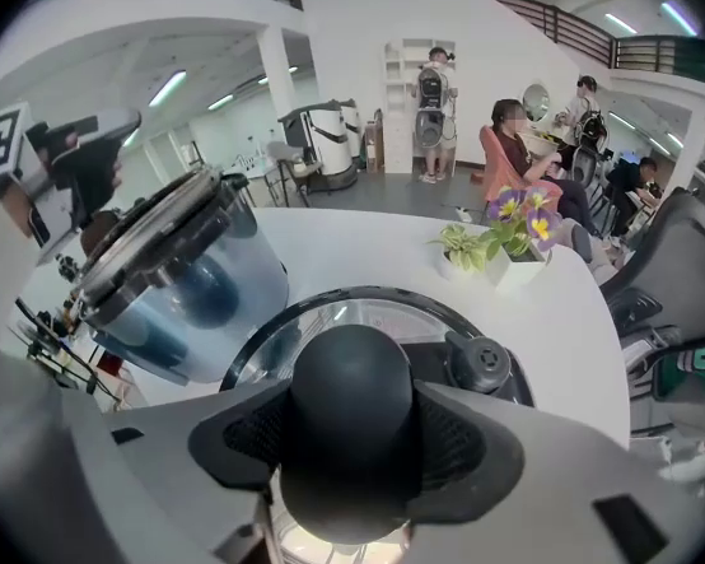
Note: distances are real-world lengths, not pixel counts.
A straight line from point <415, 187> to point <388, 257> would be 2.37 meters long.
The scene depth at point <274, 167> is 2.15 meters.
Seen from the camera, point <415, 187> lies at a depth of 2.26 meters.
